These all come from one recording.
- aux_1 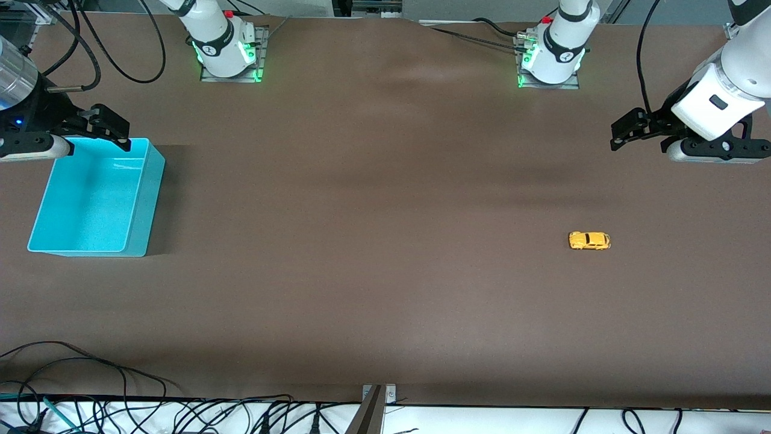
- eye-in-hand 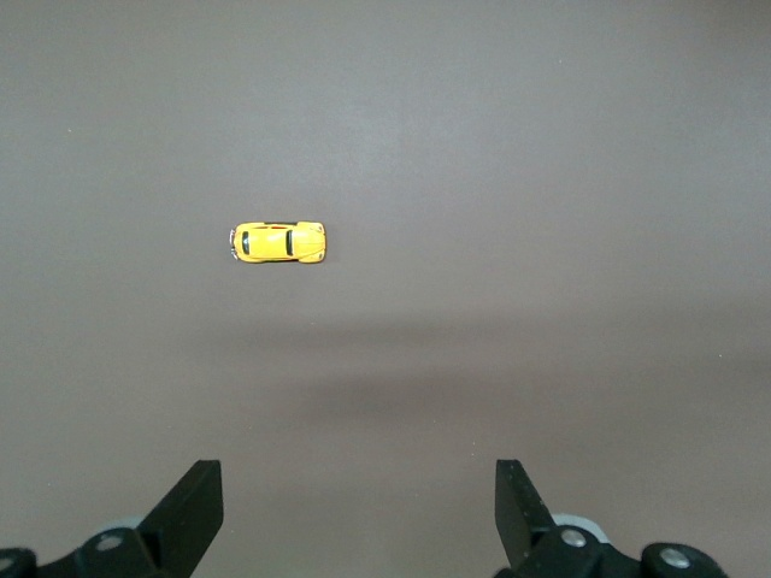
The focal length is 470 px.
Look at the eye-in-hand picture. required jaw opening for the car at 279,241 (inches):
1.7
